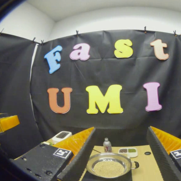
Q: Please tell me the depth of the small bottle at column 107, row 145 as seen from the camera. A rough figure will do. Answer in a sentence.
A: Looking through the camera, the small bottle at column 107, row 145 is about 658 millimeters away.
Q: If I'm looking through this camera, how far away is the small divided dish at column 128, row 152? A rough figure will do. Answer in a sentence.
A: The image puts the small divided dish at column 128, row 152 at a depth of 659 millimeters.
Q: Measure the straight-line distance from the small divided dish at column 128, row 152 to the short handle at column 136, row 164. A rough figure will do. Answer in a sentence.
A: The segment joining the small divided dish at column 128, row 152 and the short handle at column 136, row 164 has a length of 216 millimeters.
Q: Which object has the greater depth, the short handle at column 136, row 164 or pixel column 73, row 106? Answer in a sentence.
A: Ranking the short handle at column 136, row 164 and pixel column 73, row 106 by depth, the farther comes out as pixel column 73, row 106.
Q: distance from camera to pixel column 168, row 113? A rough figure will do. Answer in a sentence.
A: Pixel column 168, row 113 has a depth from the camera of 727 millimeters.
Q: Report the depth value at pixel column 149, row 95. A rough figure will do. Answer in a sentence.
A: The depth of pixel column 149, row 95 is 815 millimeters.
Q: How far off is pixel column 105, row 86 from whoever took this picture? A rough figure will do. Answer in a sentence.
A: The distance between the camera and pixel column 105, row 86 comes out to 973 millimeters.
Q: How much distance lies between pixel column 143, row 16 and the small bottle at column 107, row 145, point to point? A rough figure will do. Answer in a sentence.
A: The distance separating pixel column 143, row 16 and the small bottle at column 107, row 145 is roughly 1947 millimeters.
